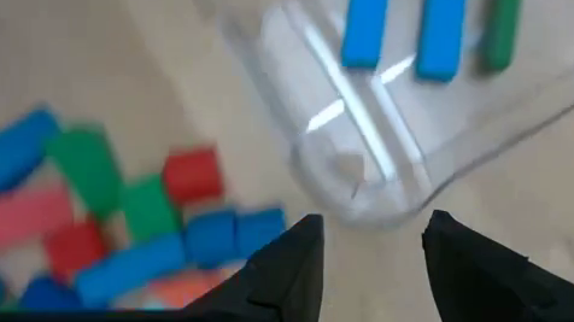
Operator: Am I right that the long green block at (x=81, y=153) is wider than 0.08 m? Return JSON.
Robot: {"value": false}
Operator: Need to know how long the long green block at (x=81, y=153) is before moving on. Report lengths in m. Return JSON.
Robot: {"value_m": 0.056}
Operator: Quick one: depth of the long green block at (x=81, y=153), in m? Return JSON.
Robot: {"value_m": 0.251}
